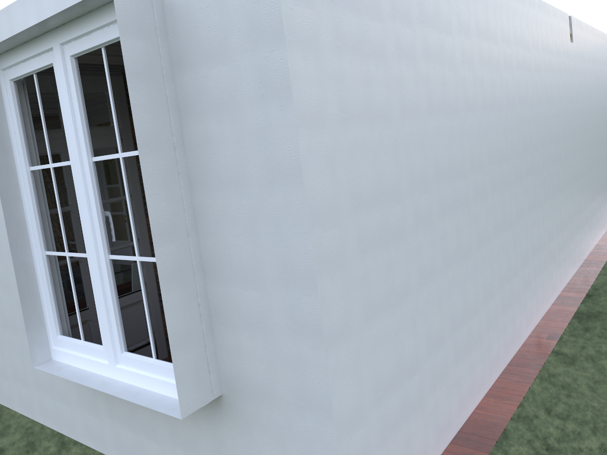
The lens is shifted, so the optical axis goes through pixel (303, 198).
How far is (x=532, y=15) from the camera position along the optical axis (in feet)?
16.3

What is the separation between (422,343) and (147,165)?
1752mm

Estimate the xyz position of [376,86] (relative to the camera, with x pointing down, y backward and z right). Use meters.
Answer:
(-0.55, -2.61, 0.36)

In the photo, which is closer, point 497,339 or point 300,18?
point 300,18

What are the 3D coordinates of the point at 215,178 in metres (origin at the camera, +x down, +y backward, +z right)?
(-0.09, -2.44, -0.41)

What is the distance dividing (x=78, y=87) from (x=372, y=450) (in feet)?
7.80

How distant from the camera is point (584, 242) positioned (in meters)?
6.53

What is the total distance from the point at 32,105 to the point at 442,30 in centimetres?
631

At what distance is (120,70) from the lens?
4.68 meters

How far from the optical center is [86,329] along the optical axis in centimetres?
449

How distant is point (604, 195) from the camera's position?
7.83 m

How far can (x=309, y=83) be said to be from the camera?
7.15 feet

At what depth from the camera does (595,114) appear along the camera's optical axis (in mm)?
7472

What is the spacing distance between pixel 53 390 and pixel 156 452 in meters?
1.21

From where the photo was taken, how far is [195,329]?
255 cm

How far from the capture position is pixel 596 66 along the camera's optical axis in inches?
303

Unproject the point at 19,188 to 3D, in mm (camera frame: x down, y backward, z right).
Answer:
(-65, -3366, -1823)

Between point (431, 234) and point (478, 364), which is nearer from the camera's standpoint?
point (431, 234)

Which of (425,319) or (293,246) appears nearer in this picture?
(293,246)

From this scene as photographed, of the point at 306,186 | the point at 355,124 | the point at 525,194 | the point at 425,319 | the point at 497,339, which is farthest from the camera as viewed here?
the point at 525,194

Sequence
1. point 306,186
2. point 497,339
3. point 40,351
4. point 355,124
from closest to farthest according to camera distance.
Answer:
1. point 306,186
2. point 355,124
3. point 40,351
4. point 497,339

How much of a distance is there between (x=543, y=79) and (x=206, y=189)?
4.10 m

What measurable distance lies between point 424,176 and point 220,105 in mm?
1286
